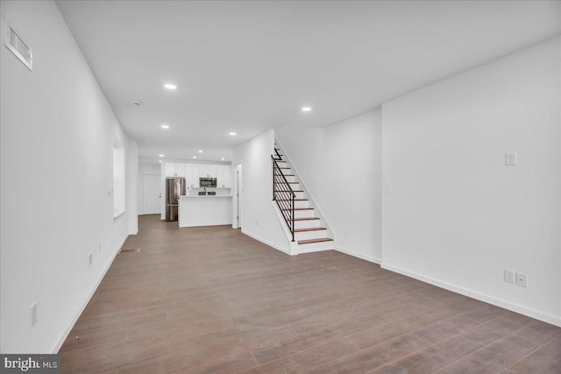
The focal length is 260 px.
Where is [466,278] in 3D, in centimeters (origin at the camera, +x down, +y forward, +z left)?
(103, 296, -210)

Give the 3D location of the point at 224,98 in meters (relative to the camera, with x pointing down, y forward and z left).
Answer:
(-1.27, 3.78, 0.80)

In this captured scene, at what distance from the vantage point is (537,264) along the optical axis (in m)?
2.43

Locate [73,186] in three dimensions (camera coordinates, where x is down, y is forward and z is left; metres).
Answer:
(-0.01, 2.26, 1.79)

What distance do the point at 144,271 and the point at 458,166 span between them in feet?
14.5

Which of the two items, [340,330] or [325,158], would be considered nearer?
[340,330]

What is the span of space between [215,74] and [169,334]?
2.65m

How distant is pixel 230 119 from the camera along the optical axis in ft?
16.1

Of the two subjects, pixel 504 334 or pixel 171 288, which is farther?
pixel 171 288

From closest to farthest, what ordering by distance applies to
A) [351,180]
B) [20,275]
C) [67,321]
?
[20,275] → [67,321] → [351,180]

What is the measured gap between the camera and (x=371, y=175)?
177 inches

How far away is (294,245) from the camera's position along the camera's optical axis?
16.1 feet

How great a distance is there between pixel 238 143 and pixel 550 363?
22.6 feet

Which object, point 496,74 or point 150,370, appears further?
point 496,74

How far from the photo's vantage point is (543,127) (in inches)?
94.0

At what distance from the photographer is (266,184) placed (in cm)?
591

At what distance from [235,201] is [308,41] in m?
6.70

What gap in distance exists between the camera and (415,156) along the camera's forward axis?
3.53m

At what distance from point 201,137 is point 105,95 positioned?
3087 mm

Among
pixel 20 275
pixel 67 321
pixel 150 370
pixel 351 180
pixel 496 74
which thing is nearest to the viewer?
pixel 20 275

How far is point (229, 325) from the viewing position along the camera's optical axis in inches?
92.0

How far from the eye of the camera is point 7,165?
51.1 inches

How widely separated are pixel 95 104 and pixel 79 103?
0.68 metres
